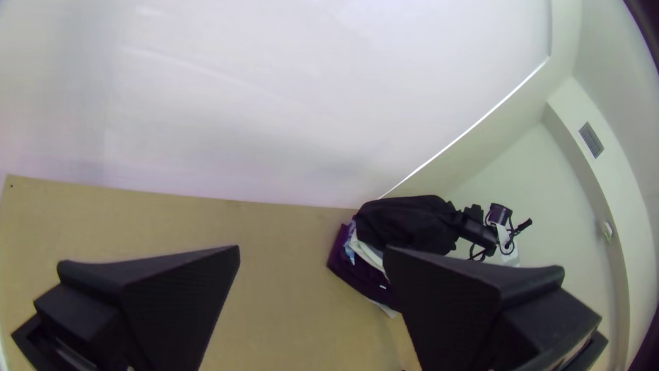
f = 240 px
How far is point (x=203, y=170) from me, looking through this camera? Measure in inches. I'd say 24.6 inches.
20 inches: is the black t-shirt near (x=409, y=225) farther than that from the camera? Yes
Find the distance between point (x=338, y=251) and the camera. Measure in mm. 694 millimetres or so.
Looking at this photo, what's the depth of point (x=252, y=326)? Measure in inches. It's about 16.4 inches away.
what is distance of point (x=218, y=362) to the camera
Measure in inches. It's about 12.7 inches away.
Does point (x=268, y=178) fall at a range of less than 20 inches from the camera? No
